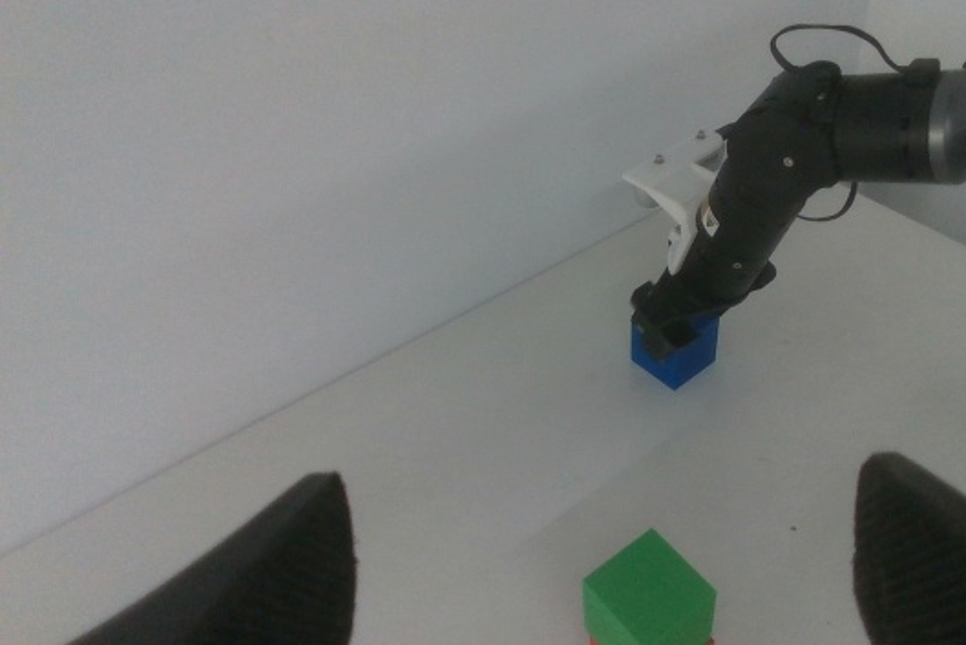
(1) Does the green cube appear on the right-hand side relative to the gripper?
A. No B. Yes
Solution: B
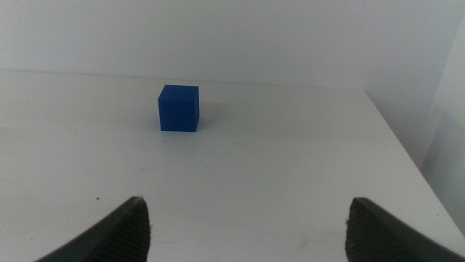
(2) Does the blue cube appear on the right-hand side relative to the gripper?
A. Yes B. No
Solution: B
